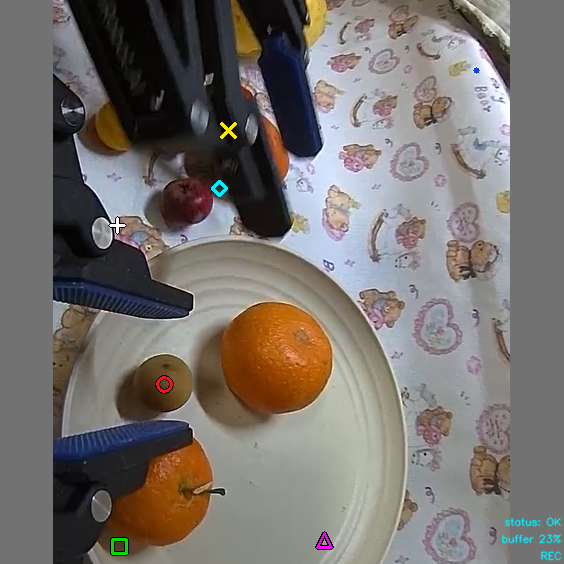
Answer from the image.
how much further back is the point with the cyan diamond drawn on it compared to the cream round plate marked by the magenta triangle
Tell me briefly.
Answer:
The point with the cyan diamond drawn on it is 2.0 inches farther back.
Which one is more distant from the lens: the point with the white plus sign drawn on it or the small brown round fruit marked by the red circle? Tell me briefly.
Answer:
the point with the white plus sign drawn on it
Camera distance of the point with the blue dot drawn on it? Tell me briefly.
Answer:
Somewhere near 10.8 inches.
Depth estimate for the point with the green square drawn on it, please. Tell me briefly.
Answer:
4.8 inches from the camera.
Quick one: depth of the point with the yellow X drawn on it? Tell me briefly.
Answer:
Approximately 4.3 inches.
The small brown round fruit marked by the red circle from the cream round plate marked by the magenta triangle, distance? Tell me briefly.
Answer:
I'd say 4.8 inches.
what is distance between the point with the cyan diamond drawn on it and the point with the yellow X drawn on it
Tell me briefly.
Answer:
My estimate is 5.1 inches.
